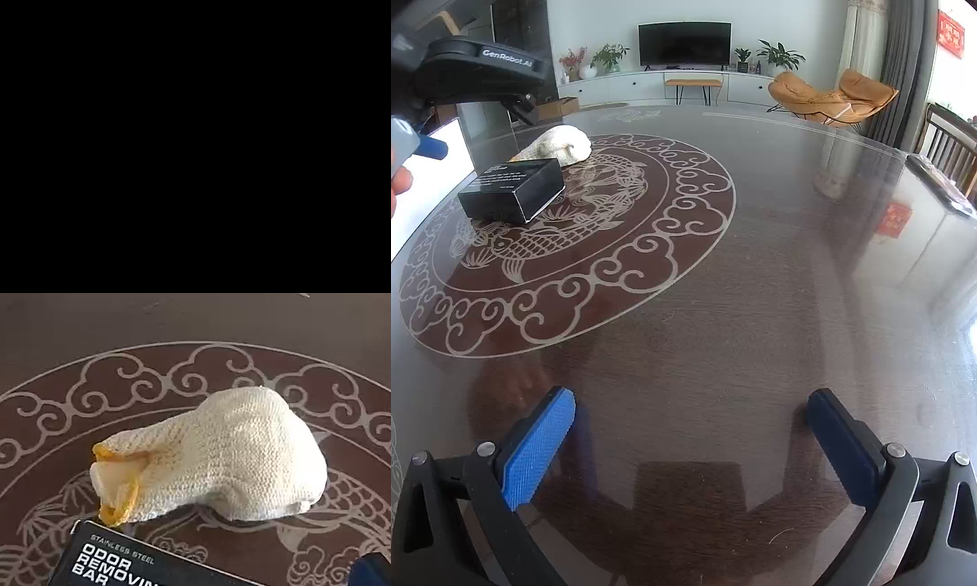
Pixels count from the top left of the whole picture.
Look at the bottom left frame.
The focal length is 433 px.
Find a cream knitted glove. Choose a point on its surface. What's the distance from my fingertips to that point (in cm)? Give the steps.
Where the fingertips would meet: at (163, 546), depth ≈ 13.1 cm
Cream knitted glove: at (218, 458), depth ≈ 16.9 cm
Ahead = object depth - fingertip depth = 16.9 - 13.1 = 3.8 cm
Right of the fingertips ≈ 2.1 cm
Down from the fingertips ≈ -2.5 cm
Total distance = sqrt(ahead^2 + right^2 + down^2) = sqrt(3.8^2 + 2.1^2 + (-2.5)^2) = 5.0 cm
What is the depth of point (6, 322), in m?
0.281
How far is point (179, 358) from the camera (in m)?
0.256
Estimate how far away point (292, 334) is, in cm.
26.6
